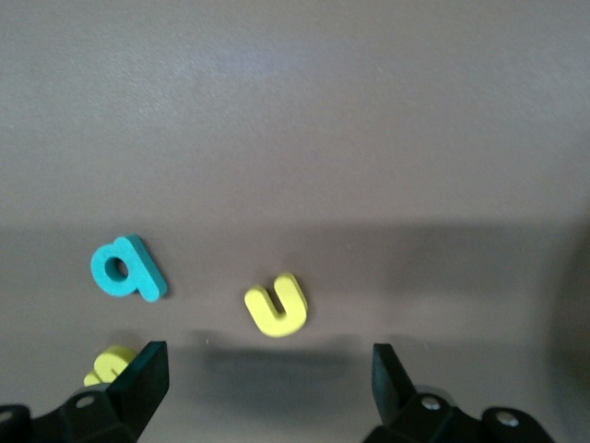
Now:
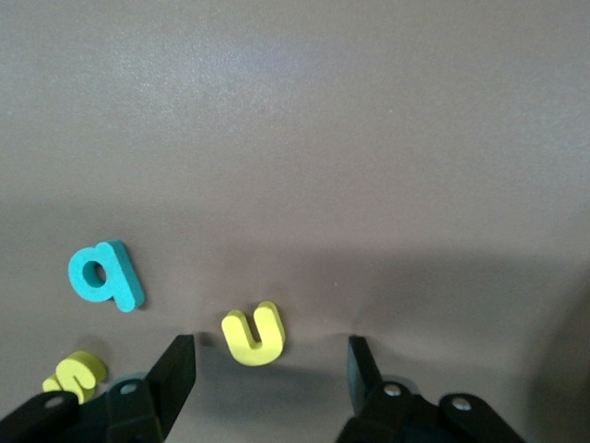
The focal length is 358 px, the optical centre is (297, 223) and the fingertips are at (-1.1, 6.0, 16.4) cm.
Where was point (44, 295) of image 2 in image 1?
[71, 297]
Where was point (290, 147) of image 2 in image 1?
[292, 132]
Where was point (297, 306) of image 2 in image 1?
[315, 273]
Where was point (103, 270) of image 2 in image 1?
[124, 265]
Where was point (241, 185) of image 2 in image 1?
[244, 164]
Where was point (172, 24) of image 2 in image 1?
[155, 15]
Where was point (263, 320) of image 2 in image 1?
[284, 291]
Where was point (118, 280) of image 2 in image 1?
[140, 272]
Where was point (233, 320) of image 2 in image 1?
[255, 295]
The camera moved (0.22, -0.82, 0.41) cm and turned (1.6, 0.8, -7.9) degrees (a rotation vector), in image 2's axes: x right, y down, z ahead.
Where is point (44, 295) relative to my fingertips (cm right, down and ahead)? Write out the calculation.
In image 1: (71, 297)
Lens distortion: small
Without the rotation = (71, 297) rotated by (-1.6, -0.8, 7.9) degrees = (54, 276)
Shift in y = 276 - 295 = -19 px
Pixels from centre = 276 - 223 = 53 px
Depth = (focal length × move down - pixels from centre × move ahead) / shift = (358 × (-0.82) - 53 × 0.41) / (-19) = (-293.56 - 21.73) / (-19) = -315.29 / (-19) = 16.6 cm
Right of the camera ≈ -11.9 cm
Down from the camera ≈ 3.4 cm
From the fingertips = (right, down, depth) - fingertips = (-11.9, 3.4, 16.6) - (-1.1, 6.0, 16.4) = (-10.8, -2.6, 0.2) cm
If I closed now, would that point be between the fingertips? no
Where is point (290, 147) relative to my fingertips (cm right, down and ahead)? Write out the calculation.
In image 1: (292, 132)
Lens distortion: small
Without the rotation = (292, 132) rotated by (-1.6, -0.8, 7.9) degrees = (299, 142)
Shift in x = 299 - 290 = 9 px, too small to triangulate
Estimated depth ≈ 14.7 cm
Right of the camera = (x - centre x) × depth / focal length = (290 - 297) × 14.7 / 358 = -0.3 cm
Down from the camera = (y - centre y) × depth / focal length = (147 - 223) × 14.7 / 358 = -3.1 cm
From the fingertips = (right, down, depth) - fingertips = (-0.3, -3.1, 14.7) - (-1.1, 6.0, 16.4) = (0.8, -9.1, -1.7) cm
If I closed now, would that point be between the fingertips? no
